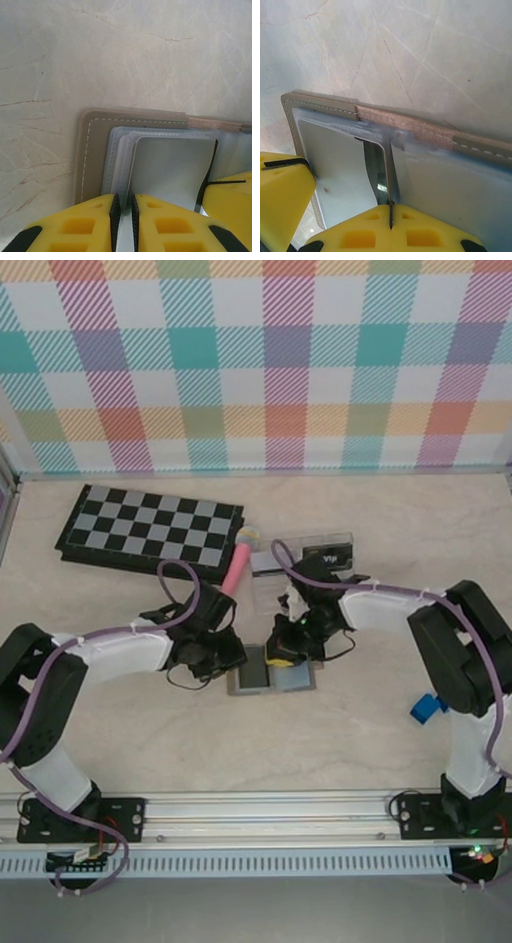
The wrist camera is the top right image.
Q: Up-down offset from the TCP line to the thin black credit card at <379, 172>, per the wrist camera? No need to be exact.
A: up by 2 cm
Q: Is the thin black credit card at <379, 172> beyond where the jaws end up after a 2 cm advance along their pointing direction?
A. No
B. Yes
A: A.
